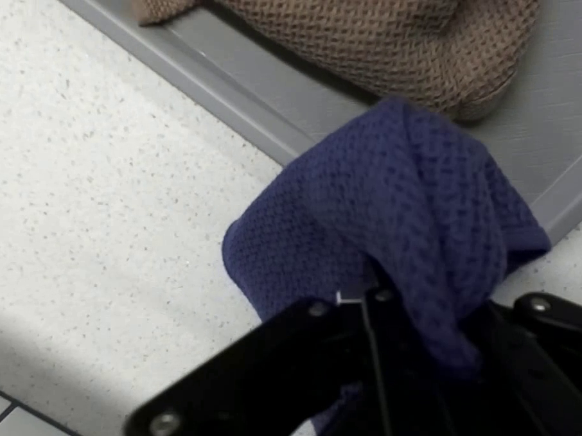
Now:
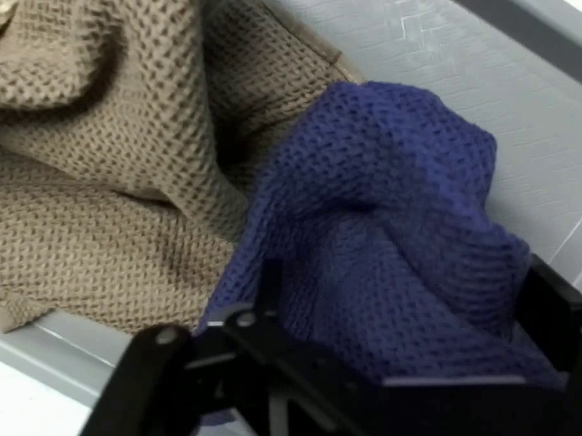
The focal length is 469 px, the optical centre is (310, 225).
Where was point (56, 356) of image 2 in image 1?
[188, 61]
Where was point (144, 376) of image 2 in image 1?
on the gripper
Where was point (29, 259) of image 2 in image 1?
out of view
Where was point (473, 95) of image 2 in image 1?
out of view
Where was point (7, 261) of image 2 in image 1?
out of view
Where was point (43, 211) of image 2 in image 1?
out of view
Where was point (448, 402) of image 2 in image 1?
on the gripper
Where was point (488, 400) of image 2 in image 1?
on the gripper
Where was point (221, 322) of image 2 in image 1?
on the gripper
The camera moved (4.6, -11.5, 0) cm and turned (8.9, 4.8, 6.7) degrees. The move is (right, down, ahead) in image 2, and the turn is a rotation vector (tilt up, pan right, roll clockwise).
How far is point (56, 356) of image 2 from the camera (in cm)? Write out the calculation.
Match in image 1: (188, 61)
Lens distortion: small
Without the rotation = (188, 61) rotated by (-8.9, -4.8, -6.7) degrees = (137, 153)
Disparity in y = 153 - 356 = -203 px
Pixels from centre = 153 - 225 = -72 px
Depth = (focal length * move down - pixels from centre * move ahead) / disparity = (469 * (-11.5) - (-72) * 0) / (-203) = (-5393.5 - 0) / (-203) = -5393.5 / (-203) = 26.6 cm
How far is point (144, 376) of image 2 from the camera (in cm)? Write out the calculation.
Match in image 1: it moves with the camera, so can't triangulate
Depth by eye: about 9.5 cm
